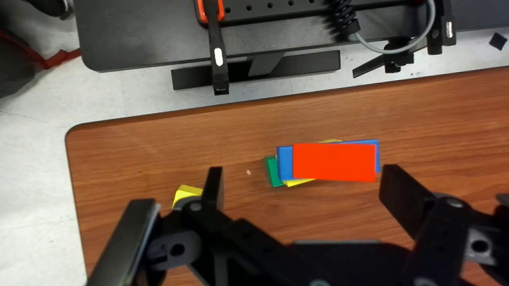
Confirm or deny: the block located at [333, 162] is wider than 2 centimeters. yes
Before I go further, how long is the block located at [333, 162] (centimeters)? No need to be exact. 7 centimeters
